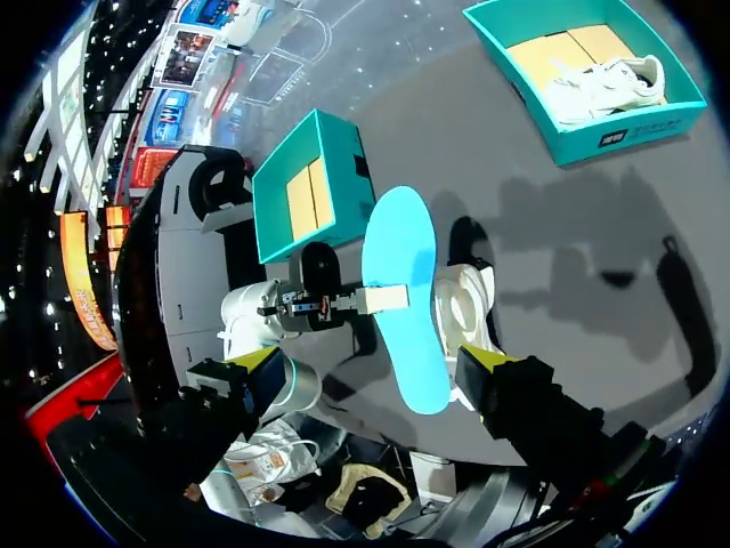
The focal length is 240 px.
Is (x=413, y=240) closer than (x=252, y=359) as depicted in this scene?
No

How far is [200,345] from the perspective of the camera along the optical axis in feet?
6.245

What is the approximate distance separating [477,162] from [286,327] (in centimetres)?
42.4

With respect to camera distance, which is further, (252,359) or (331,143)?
(331,143)

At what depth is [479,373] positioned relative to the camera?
0.264 ft

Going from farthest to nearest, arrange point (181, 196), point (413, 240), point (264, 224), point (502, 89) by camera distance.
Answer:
point (181, 196)
point (264, 224)
point (502, 89)
point (413, 240)

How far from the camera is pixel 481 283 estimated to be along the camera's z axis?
1.175ft

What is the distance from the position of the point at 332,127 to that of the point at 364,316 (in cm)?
47.3

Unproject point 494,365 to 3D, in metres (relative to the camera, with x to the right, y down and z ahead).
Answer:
(0.045, 0.038, 0.074)

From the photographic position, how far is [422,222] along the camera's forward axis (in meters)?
0.240

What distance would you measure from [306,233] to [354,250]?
0.698 ft

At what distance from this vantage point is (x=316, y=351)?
2.509 feet

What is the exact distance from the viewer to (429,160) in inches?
18.08

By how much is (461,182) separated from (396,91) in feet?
0.986

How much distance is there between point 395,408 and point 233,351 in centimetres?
43.2

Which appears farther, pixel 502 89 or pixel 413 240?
pixel 502 89

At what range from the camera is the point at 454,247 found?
17.36 inches

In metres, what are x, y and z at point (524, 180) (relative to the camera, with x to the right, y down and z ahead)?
(0.266, -0.142, 0.341)

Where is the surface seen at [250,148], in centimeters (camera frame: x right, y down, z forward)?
(-184.6, -175.2, 310.7)

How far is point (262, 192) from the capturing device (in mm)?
726

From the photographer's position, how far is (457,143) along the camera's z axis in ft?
1.359

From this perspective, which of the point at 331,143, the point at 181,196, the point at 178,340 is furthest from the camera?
the point at 181,196

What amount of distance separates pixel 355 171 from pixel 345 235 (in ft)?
0.492
